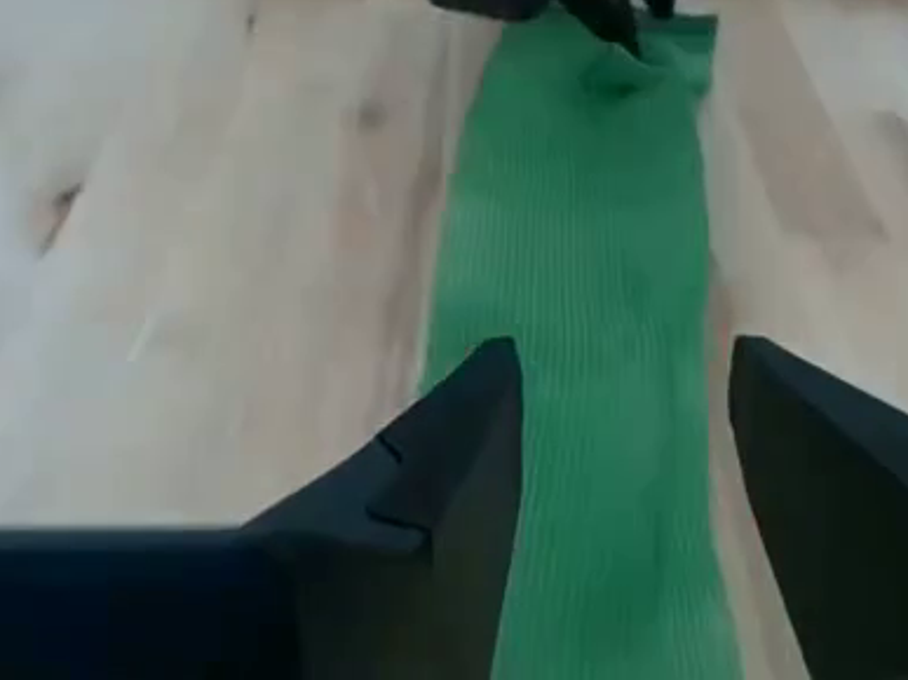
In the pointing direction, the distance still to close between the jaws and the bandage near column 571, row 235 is 17.3 cm.
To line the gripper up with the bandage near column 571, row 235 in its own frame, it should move 0.5 cm to the left and 3.8 cm down.
